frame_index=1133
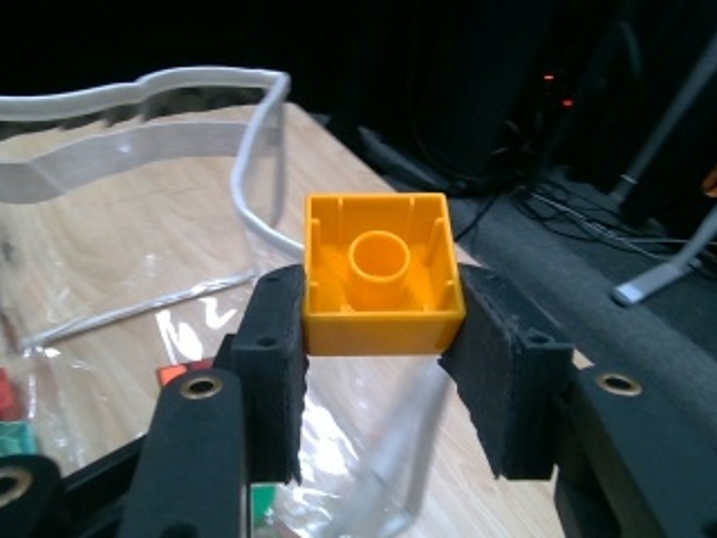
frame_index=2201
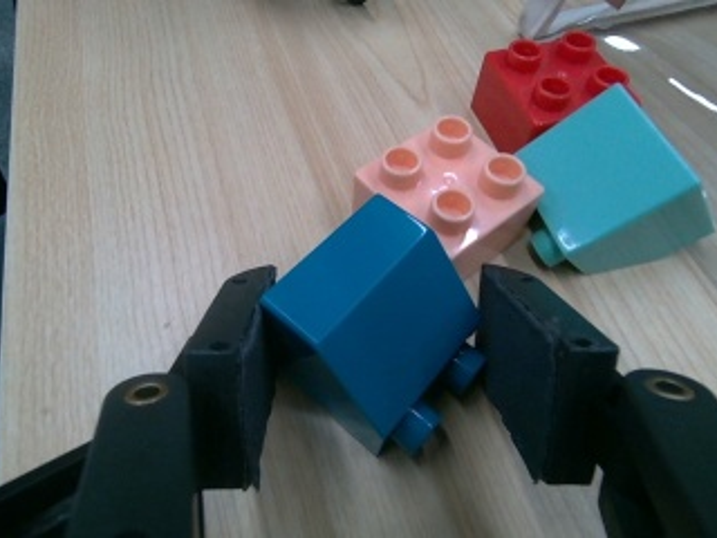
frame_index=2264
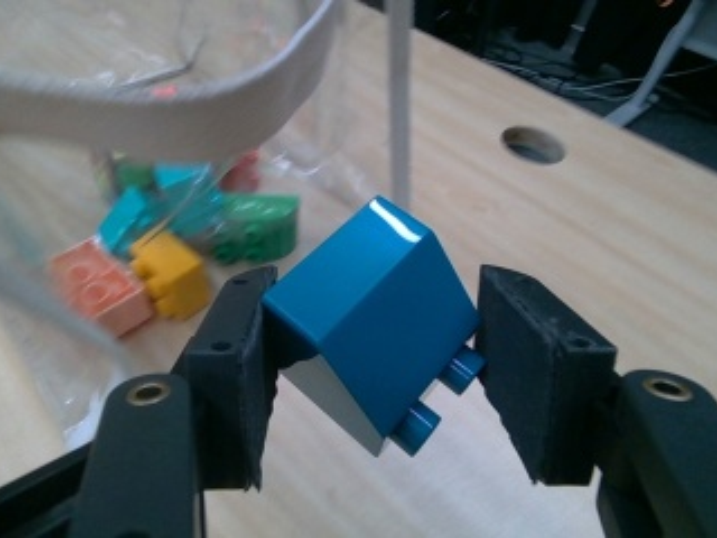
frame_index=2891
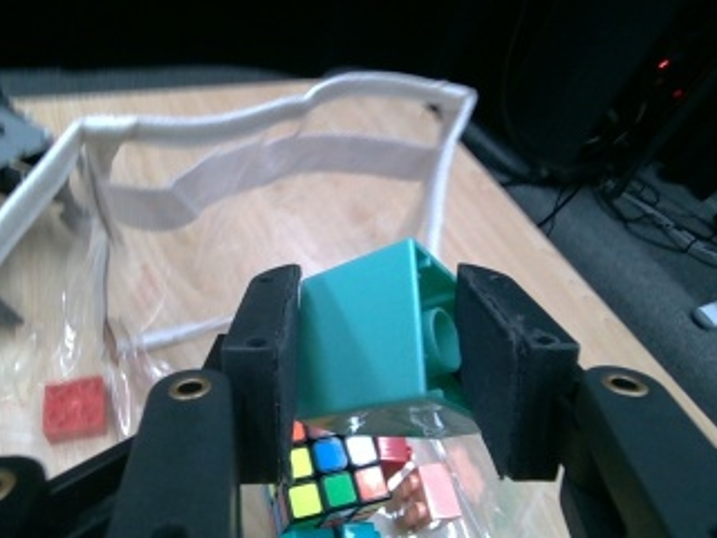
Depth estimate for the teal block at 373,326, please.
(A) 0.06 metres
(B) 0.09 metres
(B)

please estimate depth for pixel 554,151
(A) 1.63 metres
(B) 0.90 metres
(A)

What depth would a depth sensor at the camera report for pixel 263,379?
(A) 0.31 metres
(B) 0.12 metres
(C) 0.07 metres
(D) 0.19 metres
(C)

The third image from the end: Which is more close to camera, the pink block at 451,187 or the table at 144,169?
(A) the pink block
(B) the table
(A)

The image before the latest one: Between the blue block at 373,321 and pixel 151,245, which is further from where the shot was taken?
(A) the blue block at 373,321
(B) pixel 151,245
(B)

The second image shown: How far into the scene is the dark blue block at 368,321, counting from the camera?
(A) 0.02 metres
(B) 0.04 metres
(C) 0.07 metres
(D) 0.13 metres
(C)

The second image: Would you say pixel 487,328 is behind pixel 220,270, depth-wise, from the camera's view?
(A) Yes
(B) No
(B)

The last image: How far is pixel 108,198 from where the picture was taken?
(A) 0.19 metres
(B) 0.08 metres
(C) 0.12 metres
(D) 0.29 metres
(A)

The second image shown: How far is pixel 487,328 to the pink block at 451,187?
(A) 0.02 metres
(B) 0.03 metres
(B)

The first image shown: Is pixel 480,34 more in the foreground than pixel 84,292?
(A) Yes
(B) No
(B)

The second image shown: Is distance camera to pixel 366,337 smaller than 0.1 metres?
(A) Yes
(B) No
(A)

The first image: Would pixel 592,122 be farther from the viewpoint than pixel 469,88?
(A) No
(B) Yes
(B)

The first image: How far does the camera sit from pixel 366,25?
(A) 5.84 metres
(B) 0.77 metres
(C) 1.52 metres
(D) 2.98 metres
(C)

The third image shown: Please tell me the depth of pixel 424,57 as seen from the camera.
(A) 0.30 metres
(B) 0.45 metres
(B)

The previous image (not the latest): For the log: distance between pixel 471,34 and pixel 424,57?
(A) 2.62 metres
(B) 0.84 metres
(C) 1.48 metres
(C)

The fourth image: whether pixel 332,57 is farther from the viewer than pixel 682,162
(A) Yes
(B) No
(B)

